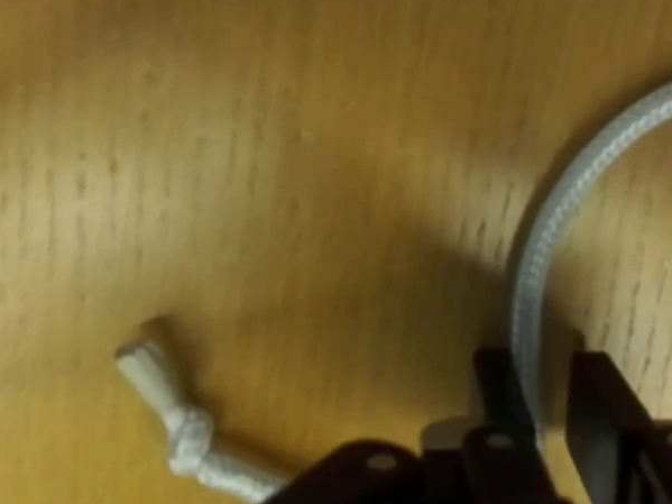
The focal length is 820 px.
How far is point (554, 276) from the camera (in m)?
0.16
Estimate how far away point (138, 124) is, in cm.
14.4
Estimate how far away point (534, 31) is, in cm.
14.8
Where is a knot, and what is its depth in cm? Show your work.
Location: (186, 420)
Opposite edges: (186, 404), (194, 474)
Span in the image = √((194 - 186)² + (474 - 404)²) = 70 px
Physical span ≈ 1.4 cm
Distance from the camera = focal length × physical span / span in the image = 820 × 1.4 / 70 = 16.4 cm
